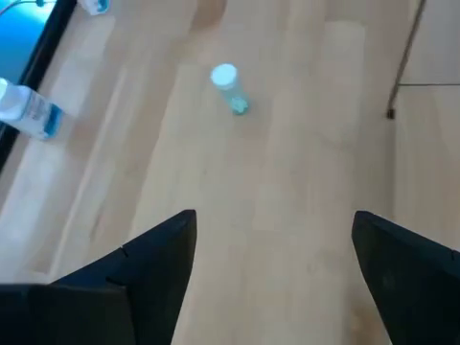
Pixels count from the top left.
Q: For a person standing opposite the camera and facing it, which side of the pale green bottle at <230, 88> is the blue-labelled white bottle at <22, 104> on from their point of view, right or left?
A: right
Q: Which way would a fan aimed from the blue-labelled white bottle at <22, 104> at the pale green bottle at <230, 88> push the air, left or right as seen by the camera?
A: right
